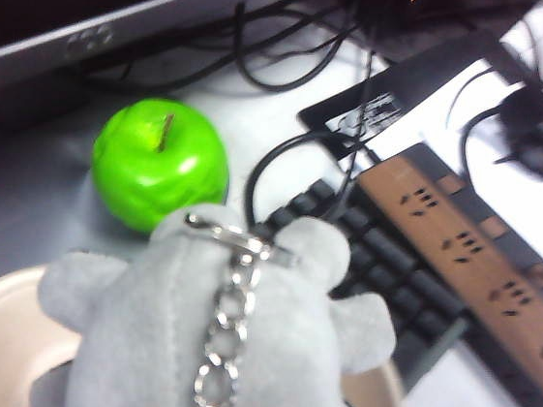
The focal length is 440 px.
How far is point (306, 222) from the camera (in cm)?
11.6
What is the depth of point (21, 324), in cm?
18.6
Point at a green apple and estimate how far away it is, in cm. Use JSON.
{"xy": [159, 162], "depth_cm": 24.1}
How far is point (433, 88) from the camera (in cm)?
42.3
